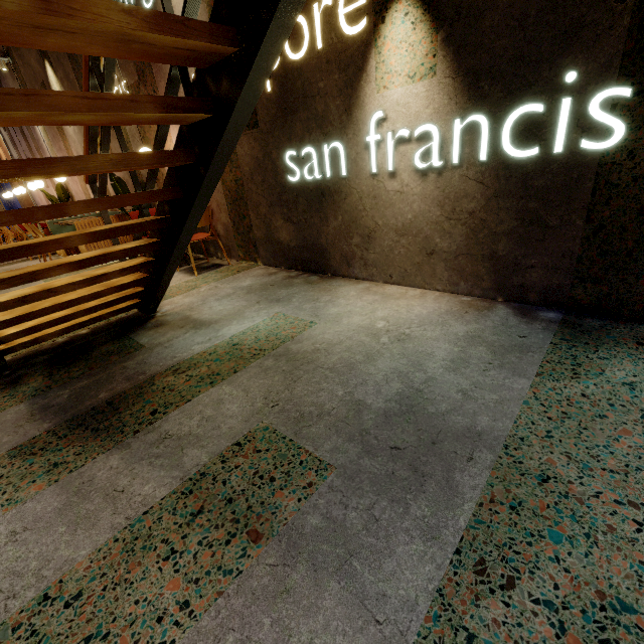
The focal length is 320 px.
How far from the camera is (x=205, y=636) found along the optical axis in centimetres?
91

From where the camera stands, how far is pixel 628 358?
1756 mm

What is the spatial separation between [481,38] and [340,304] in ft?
6.67

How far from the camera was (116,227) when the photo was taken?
6.13 ft

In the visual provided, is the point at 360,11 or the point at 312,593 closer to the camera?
the point at 312,593

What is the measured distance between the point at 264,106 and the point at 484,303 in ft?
9.68

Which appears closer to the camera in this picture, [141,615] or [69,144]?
[141,615]

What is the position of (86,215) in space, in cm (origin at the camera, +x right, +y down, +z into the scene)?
(-554, -249, 757)

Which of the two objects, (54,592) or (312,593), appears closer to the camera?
(312,593)

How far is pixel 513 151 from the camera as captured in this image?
6.98 ft

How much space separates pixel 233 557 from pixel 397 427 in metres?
0.84

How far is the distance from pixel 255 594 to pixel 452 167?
273 cm

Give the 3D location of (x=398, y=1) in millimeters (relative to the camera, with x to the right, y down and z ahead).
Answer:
(533, -2220, 2230)

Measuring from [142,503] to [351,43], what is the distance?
333 cm

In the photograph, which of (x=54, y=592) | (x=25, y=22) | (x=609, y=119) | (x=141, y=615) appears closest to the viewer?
(x=25, y=22)

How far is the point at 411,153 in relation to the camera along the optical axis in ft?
8.48

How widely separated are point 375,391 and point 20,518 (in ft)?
5.42

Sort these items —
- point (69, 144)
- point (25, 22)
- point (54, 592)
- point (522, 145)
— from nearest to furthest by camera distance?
point (25, 22) < point (54, 592) < point (522, 145) < point (69, 144)

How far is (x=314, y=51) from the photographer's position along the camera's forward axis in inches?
109

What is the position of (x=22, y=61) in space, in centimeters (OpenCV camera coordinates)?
(-698, -606, 751)

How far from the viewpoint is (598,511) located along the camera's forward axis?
1.07 m

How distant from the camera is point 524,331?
83.9 inches

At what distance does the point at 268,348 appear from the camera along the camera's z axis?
7.72 ft
